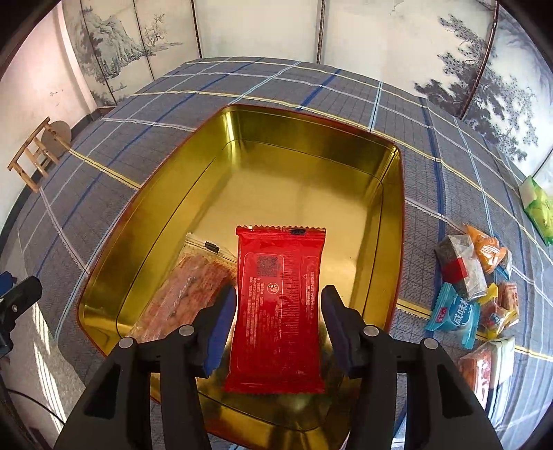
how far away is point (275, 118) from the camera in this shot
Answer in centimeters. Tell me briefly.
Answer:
Roughly 18.5 centimeters from the viewpoint.
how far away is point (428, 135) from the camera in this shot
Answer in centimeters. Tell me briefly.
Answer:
Roughly 25.8 centimeters from the viewpoint.
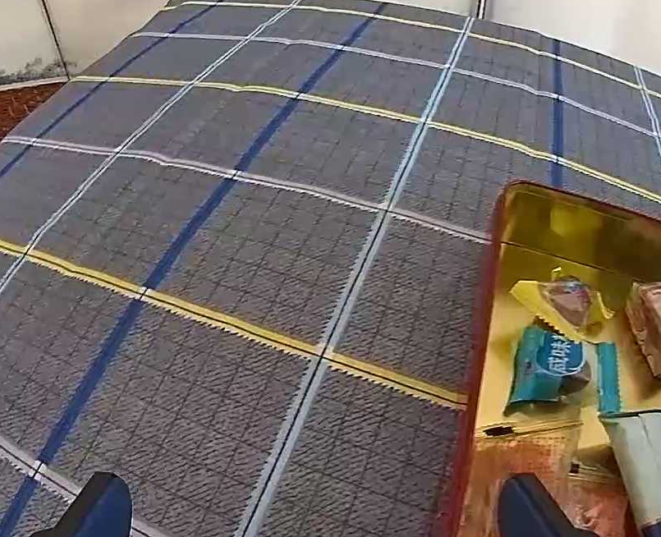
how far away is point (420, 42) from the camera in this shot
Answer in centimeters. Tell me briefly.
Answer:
Roughly 47.7 centimeters from the viewpoint.
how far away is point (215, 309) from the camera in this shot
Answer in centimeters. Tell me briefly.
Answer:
Roughly 25.4 centimeters from the viewpoint.
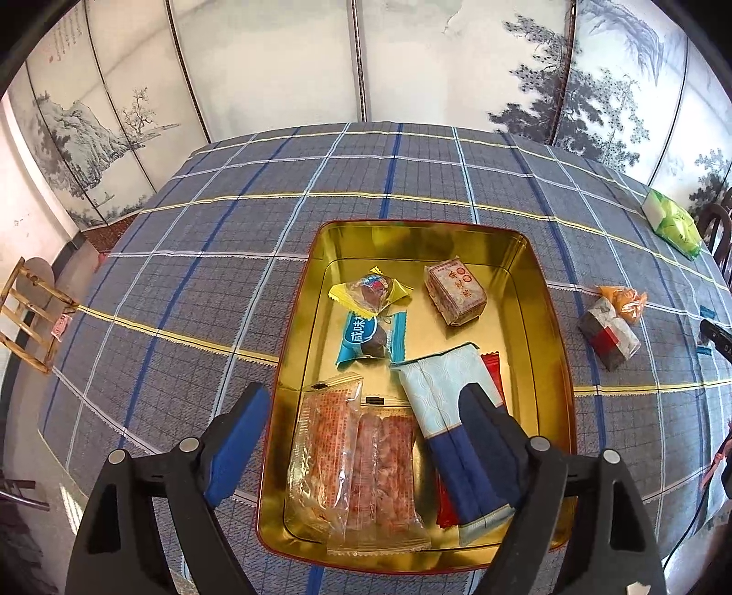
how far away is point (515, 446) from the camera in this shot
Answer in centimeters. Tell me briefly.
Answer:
Roughly 6.6 centimeters from the viewpoint.
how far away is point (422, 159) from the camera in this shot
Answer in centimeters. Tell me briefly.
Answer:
Roughly 36.8 centimeters from the viewpoint.
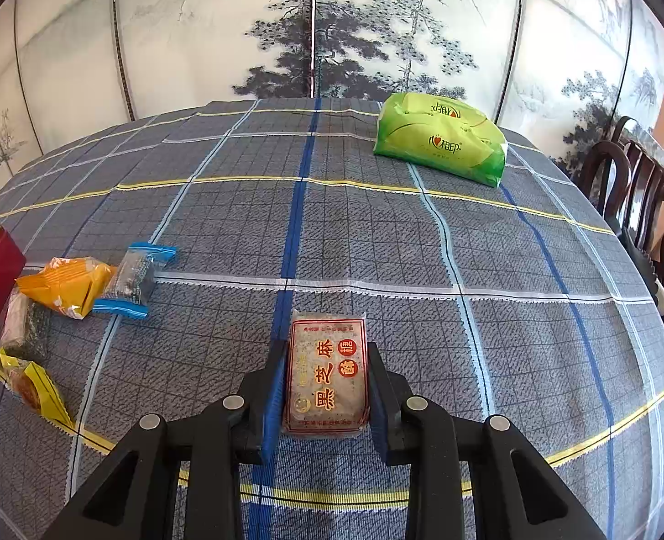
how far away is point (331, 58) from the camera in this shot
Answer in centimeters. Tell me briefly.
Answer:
Roughly 46.5 centimeters from the viewpoint.
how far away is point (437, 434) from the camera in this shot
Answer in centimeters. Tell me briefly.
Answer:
Roughly 6.2 centimeters from the viewpoint.
